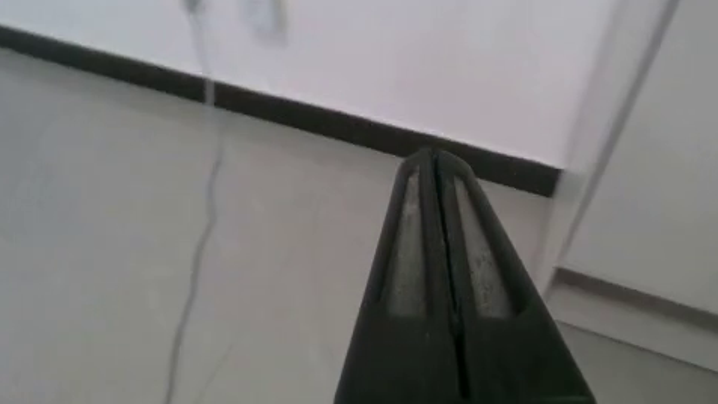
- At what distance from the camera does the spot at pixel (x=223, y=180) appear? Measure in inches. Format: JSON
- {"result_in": 36.3}
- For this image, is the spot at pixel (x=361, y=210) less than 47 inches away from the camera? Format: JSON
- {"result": true}
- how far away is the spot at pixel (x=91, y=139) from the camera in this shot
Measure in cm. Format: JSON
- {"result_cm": 101.3}
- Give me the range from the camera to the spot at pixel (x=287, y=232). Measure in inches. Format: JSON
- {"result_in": 33.4}
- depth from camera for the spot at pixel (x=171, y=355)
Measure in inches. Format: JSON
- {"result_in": 29.4}
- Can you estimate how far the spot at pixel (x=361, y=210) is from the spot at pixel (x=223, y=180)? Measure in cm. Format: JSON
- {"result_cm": 26.4}
